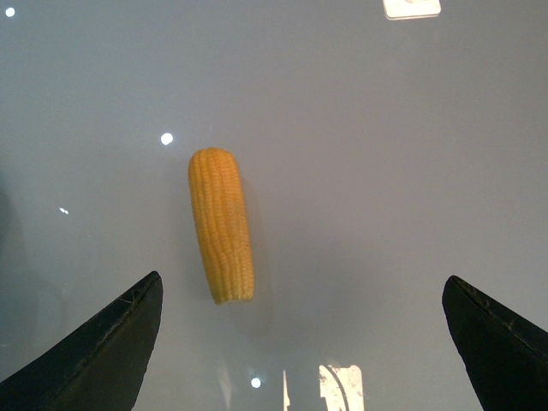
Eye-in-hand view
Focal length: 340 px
Query: What is the longest dimension of the corn seen at [222, 224]? Use millimetres. Leave out the unit.
Result: 150
Query: How far away does the corn seen at [222, 224] sit from the point where this was shot? Use millimetres. Leave out the unit.
Result: 300
Query: Does a 27 millimetres opening suffice to grasp the corn seen at [222, 224] across its width?
Result: No.
